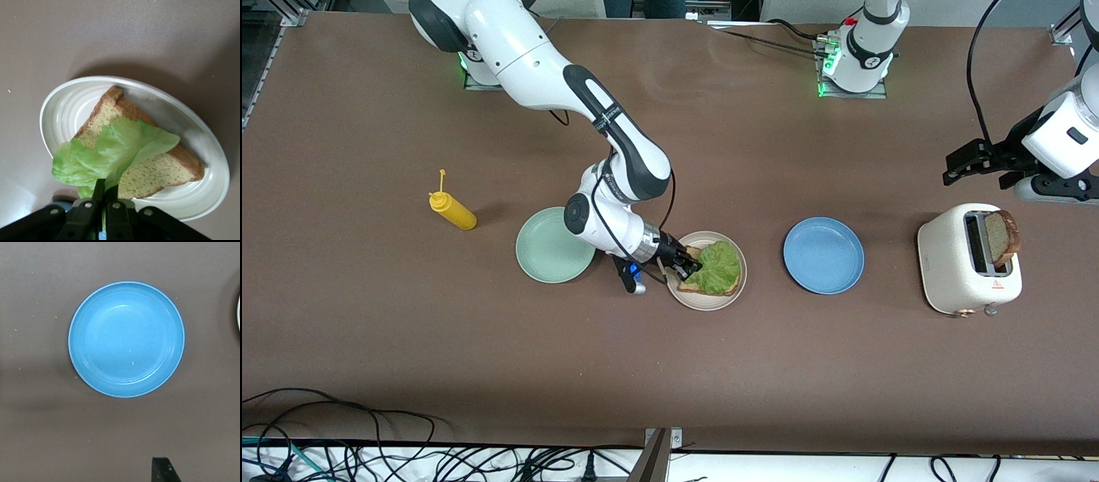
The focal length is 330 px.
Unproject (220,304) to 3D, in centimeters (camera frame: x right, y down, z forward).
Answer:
(17.6, -10.3, 59.7)

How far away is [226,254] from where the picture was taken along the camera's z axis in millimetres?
581

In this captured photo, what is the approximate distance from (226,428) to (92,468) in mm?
263

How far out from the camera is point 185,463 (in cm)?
64.9

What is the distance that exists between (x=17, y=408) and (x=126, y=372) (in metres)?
0.20

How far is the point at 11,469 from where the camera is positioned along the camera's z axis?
0.59m

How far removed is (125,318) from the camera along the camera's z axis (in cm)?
56.3

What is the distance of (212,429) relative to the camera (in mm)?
644

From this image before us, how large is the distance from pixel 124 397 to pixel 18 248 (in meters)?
0.31

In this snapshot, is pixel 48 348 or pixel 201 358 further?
pixel 201 358

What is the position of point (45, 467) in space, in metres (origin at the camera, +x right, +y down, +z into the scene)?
(-0.138, 0.195, 0.601)

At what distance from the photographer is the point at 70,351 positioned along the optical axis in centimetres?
54.1

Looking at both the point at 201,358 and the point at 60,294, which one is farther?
the point at 201,358

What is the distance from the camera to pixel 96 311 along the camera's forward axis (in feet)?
1.80

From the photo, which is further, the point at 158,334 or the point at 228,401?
the point at 228,401

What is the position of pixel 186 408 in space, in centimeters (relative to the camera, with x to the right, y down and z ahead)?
(12.0, 8.5, 62.6)

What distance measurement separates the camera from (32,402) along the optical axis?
572 millimetres

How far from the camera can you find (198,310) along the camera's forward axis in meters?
0.59

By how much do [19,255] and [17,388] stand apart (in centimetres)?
22.9

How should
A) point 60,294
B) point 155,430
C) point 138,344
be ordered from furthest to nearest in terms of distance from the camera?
point 155,430, point 138,344, point 60,294

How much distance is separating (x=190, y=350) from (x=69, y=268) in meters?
0.26

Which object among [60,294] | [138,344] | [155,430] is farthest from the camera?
[155,430]

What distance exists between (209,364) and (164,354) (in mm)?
91
